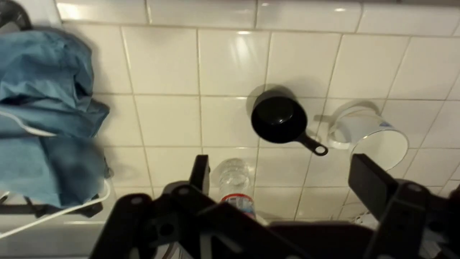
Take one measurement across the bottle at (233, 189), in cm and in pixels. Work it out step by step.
Actual size ~ 7.3 cm
Endpoints: (219, 191), (251, 187)
Size in pixels = sqrt((251 - 219)**2 + (191 - 187)**2) = 32 px
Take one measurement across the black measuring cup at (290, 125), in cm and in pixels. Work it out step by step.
Actual size ~ 7.7 cm
Endpoints: (268, 141), (306, 115)
Size in pixels = sqrt((306 - 268)**2 + (141 - 115)**2) = 46 px
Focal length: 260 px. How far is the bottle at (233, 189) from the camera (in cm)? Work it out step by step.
Distance = focal length * actual size / size in pixels = 260 * 7.3 / 32 = 59.3 cm
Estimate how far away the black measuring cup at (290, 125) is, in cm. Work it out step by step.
Distance = focal length * actual size / size in pixels = 260 * 7.7 / 46 = 43.5 cm
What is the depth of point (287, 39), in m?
0.402
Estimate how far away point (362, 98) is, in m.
0.465
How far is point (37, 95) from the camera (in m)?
0.401
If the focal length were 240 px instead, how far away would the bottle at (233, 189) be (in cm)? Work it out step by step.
Distance = focal length * actual size / size in pixels = 240 * 7.3 / 32 = 54.8 cm
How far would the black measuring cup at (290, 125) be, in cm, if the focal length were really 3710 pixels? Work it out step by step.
Distance = focal length * actual size / size in pixels = 3710 * 7.7 / 46 = 621.0 cm
